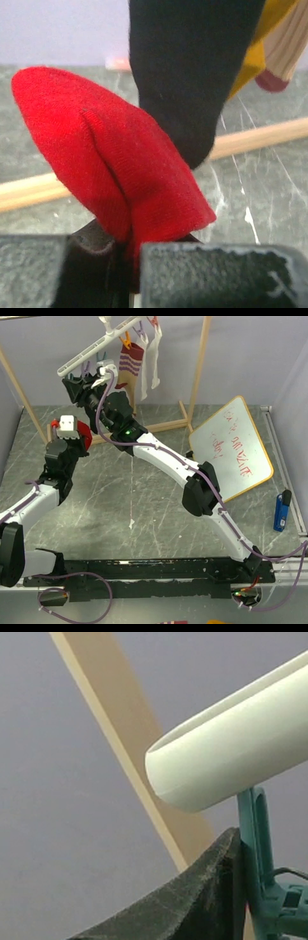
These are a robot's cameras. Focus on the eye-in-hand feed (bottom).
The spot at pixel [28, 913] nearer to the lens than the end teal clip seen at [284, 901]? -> no
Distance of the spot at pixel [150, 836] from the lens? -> ~53.0 cm
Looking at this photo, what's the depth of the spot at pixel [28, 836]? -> ~49.6 cm
